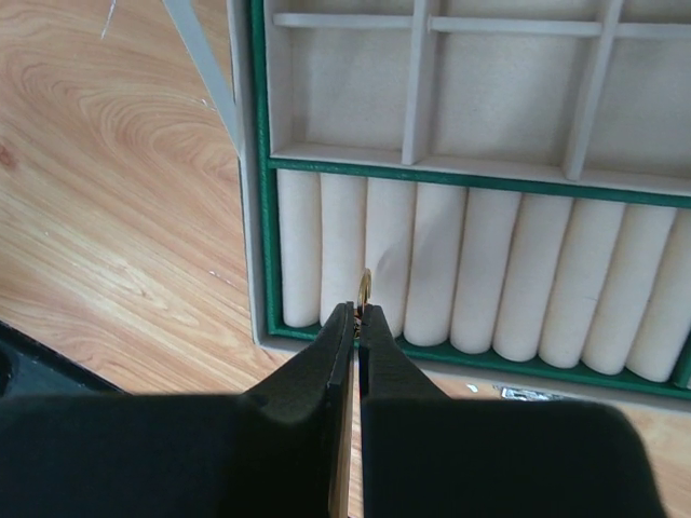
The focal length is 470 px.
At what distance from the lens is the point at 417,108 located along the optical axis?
0.443 feet

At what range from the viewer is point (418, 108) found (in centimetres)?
13.6

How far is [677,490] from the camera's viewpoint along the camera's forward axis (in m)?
0.23

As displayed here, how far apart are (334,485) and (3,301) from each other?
32.2cm

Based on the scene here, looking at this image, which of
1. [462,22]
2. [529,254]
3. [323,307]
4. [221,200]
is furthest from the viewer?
[221,200]

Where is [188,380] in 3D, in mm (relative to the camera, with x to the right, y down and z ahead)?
(-95, 74, 292)

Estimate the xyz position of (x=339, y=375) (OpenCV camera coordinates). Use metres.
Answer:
(-0.001, 0.022, 0.089)

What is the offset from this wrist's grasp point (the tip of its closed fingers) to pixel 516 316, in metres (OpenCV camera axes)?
(0.054, 0.001, 0.008)

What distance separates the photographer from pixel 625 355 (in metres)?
0.15

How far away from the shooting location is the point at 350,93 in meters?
0.15

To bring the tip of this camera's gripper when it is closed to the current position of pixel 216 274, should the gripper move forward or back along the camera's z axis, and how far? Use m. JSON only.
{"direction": "forward", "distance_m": 0.104}

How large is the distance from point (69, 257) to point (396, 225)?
0.692ft

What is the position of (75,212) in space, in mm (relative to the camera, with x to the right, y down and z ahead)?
(-145, -25, 261)

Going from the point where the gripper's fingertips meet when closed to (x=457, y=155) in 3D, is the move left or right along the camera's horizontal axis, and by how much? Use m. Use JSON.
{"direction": "right", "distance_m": 0.031}

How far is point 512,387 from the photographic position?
0.16 meters

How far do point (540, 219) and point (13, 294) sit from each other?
31.1 centimetres

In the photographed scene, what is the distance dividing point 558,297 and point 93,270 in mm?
248

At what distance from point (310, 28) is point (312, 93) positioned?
0.064 ft

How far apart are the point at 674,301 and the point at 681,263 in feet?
0.04

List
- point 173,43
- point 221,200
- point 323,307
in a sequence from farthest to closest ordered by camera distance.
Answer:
point 221,200 → point 173,43 → point 323,307

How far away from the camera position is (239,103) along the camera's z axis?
0.470ft

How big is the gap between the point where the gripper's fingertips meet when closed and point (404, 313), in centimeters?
2.7

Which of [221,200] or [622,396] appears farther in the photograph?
[221,200]

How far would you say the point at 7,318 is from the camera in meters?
0.31

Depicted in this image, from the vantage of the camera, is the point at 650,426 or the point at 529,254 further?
the point at 650,426

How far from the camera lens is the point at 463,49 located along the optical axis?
0.14 m
